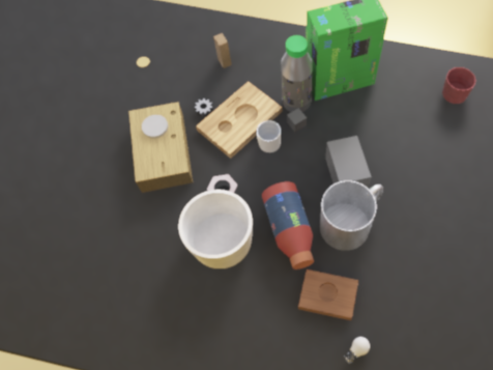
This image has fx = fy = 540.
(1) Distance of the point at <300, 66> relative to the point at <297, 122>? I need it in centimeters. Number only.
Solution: 9.7
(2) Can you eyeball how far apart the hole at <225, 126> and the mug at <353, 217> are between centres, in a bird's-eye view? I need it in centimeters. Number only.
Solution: 24.4
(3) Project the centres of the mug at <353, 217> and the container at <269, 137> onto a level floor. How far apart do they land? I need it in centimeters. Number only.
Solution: 17.9
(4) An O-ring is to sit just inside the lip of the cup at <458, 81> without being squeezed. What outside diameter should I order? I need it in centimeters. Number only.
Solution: 4.4
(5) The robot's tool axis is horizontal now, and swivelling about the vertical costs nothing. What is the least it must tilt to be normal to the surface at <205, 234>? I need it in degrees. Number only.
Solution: 90
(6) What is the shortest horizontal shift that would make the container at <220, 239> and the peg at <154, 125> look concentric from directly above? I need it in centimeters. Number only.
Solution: 19.7
